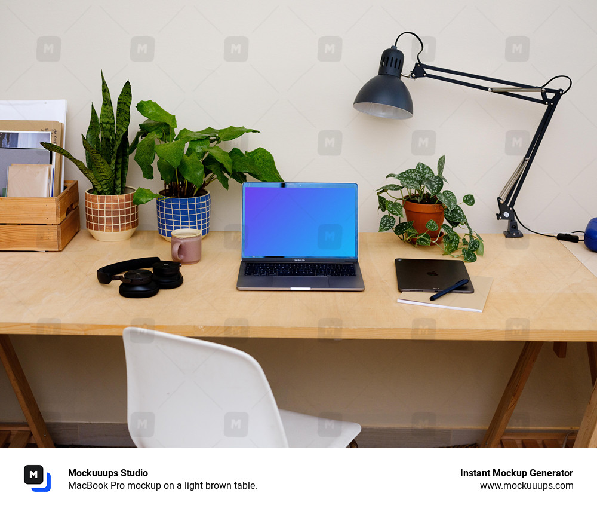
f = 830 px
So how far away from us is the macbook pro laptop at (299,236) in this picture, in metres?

It's 2.200 m away.

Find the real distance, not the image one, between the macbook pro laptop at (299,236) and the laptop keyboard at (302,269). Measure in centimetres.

About 10.3 cm apart.

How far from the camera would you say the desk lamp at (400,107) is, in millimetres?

Estimated at 2184 mm.

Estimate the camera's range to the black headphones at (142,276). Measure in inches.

About 78.1 in.

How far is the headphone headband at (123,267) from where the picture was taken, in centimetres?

Maybe 206.4 cm.

